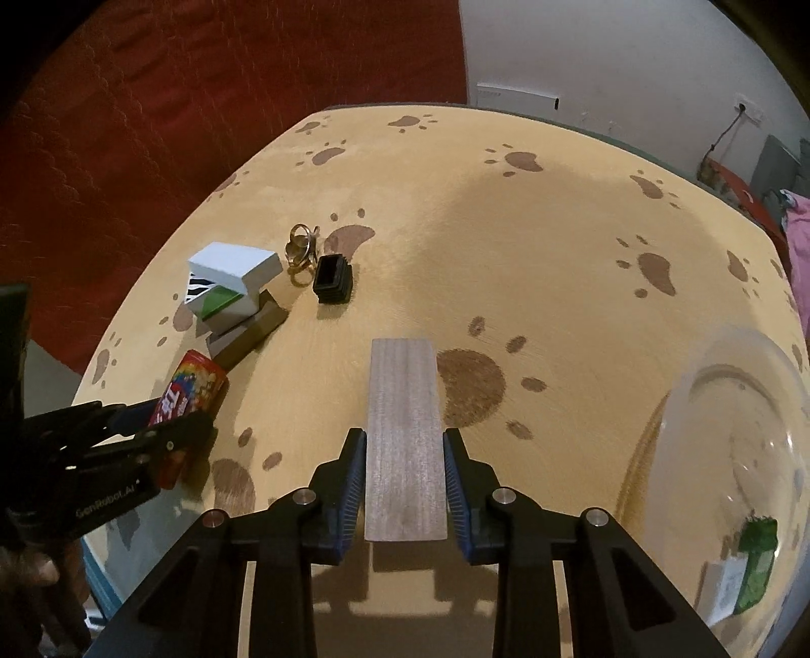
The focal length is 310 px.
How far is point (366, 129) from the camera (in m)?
0.321
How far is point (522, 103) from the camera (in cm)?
104.9
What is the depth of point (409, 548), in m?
0.131
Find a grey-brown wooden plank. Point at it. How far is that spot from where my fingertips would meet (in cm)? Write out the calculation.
Where the fingertips would meet: pixel (408, 442), depth: about 12.9 cm
Grey-brown wooden plank: pixel (403, 395), depth: about 12.4 cm
Forward = object depth - fingertip depth = 12.4 - 12.9 = -0.5 cm
Right of the fingertips: about -0.2 cm
Down from the fingertips: about -2.1 cm
Straight-line distance = sqrt(forward^2 + right^2 + down^2) = sqrt((-0.5)^2 + (-0.2)^2 + (-2.1)^2) = 2.2 cm
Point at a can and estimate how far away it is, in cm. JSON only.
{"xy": [195, 387], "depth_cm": 15.7}
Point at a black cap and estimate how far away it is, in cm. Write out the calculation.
Location: (332, 276)
Edge pixels: (332, 254), (332, 304)
Apparent size = 304 - 254 = 50 px
Actual size: about 3.2 cm
Distance from the camera = focal length * actual size / apparent size = 310 * 3.2 / 50 = 19.8 cm
